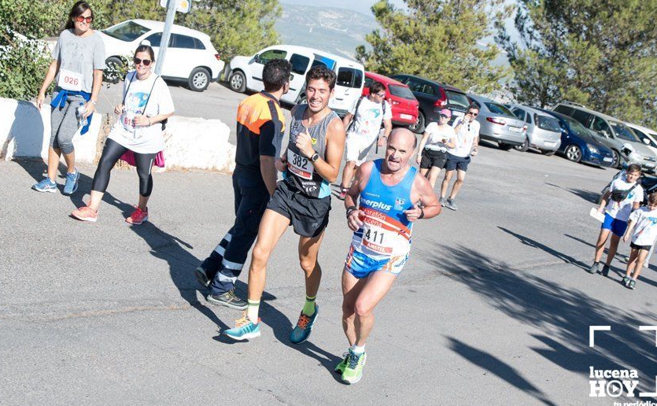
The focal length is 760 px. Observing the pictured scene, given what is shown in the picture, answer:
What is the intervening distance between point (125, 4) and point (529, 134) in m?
14.5

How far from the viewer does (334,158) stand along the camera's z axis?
17.3 feet

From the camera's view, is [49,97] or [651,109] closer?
[49,97]

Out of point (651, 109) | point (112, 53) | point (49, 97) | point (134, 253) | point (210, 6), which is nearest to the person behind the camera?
point (134, 253)

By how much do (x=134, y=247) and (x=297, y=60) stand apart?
16.8m

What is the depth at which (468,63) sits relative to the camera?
108 feet

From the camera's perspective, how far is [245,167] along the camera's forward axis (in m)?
5.86

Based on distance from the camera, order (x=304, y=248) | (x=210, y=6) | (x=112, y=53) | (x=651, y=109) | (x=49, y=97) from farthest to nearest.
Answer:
1. (x=651, y=109)
2. (x=210, y=6)
3. (x=112, y=53)
4. (x=49, y=97)
5. (x=304, y=248)

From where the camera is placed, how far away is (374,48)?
32.8 metres

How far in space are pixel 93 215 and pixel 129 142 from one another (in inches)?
31.3

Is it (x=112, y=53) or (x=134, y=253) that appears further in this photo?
(x=112, y=53)

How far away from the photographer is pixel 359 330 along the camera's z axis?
16.6ft

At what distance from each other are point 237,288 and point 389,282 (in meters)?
2.05

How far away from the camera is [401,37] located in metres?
32.1

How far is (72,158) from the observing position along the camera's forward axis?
8.01 m

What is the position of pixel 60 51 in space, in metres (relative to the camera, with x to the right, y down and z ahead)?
(-2.74, -1.55, 7.76)

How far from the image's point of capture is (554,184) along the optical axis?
19192 millimetres

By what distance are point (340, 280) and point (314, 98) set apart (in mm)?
2997

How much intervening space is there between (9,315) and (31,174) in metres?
3.80

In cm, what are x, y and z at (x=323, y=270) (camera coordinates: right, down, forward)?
(-5, 71, 797)

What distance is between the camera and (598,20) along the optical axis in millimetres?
35471

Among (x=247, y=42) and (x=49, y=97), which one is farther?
(x=247, y=42)

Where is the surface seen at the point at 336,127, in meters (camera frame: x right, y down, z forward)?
(0.05, -0.53, 5.26)
